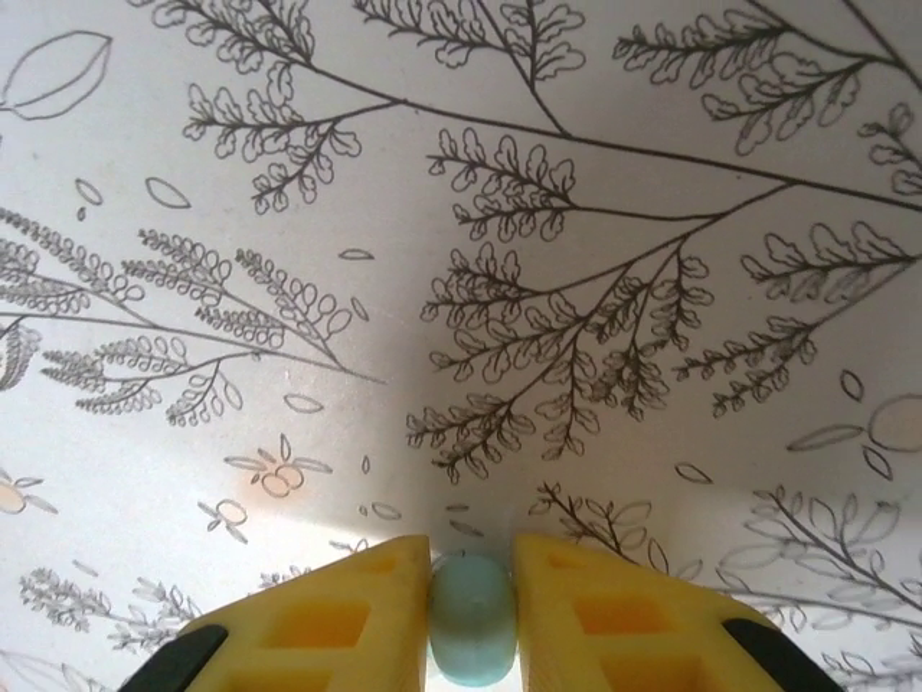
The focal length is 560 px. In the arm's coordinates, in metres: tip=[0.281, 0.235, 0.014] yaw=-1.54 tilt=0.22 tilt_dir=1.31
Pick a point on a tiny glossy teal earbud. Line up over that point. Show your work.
Tiny glossy teal earbud: pixel (474, 632)
Spot straight below the gripper: (472, 560)
Error right in the image ≈ 0.003 m
Error up in the image ≈ -0.001 m
Image right, in the arm's axes = (cos(yaw), sin(yaw)) = (cos(-1.54), sin(-1.54)) = (0.031, -1.000)
Image up, in the arm's axes = (-sin(yaw), cos(yaw)) = (1.000, 0.031)
Move = error right × image right + error up × image up = 0.003 × (0.031, -1.000) + (-0.001) × (1.000, 0.031) = (-0.001, -0.003) m
Goal = tip + move = (0.281, 0.235) + (-0.001, -0.003) = (0.280, 0.232) m
Distance to move = √((-0.001)² + (-0.003)²) = 0.003 m
Already lined up (within 0.02 m)? 0.003 < 0.02, so yes
